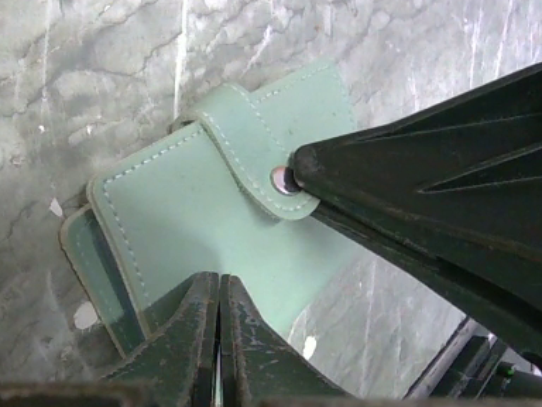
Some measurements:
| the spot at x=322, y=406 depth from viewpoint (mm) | 33 |
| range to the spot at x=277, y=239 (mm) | 172 |
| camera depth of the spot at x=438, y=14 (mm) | 293 |
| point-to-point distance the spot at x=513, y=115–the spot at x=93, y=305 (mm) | 120 |
